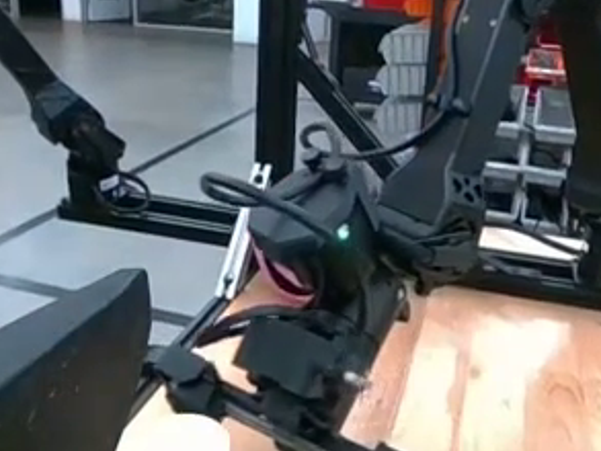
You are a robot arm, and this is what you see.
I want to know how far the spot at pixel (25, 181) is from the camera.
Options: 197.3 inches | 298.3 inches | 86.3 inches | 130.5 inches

130.5 inches

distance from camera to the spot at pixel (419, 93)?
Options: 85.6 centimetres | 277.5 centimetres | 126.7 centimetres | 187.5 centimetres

277.5 centimetres

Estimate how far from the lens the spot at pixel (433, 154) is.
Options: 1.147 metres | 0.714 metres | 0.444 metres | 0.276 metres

0.444 metres

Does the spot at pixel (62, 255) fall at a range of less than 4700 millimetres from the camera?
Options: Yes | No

Yes

